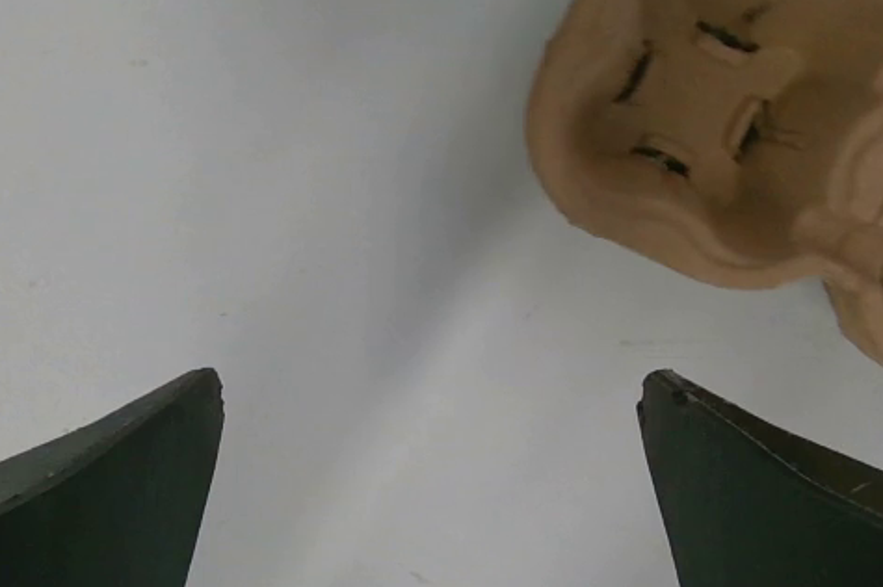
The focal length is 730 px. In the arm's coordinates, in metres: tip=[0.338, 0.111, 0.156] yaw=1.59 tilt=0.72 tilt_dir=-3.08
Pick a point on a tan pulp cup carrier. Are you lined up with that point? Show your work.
Tan pulp cup carrier: at (757, 112)
Going straight down, the gripper lands at: (445, 284)
Gap right in the picture ≈ 0.107 m
Gap up in the picture ≈ 0.063 m
Picture right, in the arm's axes = (cos(yaw), sin(yaw)) = (cos(1.59), sin(1.59)) = (-0.019, 1.000)
Picture up, in the arm's axes = (-sin(yaw), cos(yaw)) = (-1.000, -0.019)
Move = gap right × picture right + gap up × picture up = 0.107 × (-0.019, 1.000) + 0.063 × (-1.000, -0.019) = (-0.065, 0.106) m
Target = tip + move = (0.338, 0.111) + (-0.065, 0.106) = (0.273, 0.217) m
Distance to move = √((-0.065)² + 0.106²) = 0.124 m
Lined up (within 0.02 m)? 0.124 ≥ 0.02, so no
